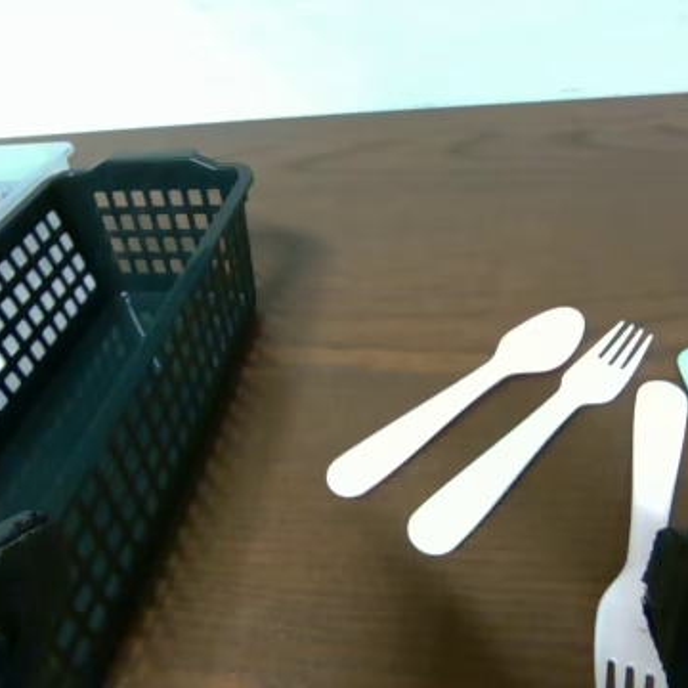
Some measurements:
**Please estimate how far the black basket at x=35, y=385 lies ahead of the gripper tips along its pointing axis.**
8.8 inches.

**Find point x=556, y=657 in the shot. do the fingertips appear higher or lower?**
The fingertips are higher in the shot.

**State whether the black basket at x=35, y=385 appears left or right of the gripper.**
The black basket at x=35, y=385? left.

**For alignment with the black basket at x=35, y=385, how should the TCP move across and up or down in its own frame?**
Go 6.9 inches left and 3.6 inches down.

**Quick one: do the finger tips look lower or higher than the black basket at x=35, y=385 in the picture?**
In the picture, the finger tips appear lower than the black basket at x=35, y=385.

